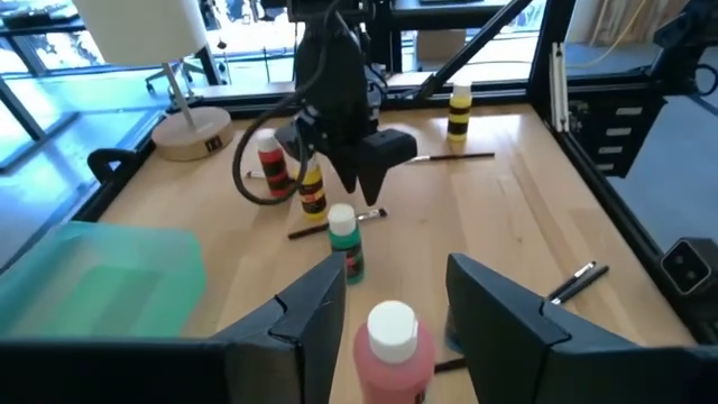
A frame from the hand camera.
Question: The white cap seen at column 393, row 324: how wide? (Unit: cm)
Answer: 2.6 cm

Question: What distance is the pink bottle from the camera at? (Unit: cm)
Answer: 19.3 cm

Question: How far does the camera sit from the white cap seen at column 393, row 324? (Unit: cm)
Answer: 19.6 cm

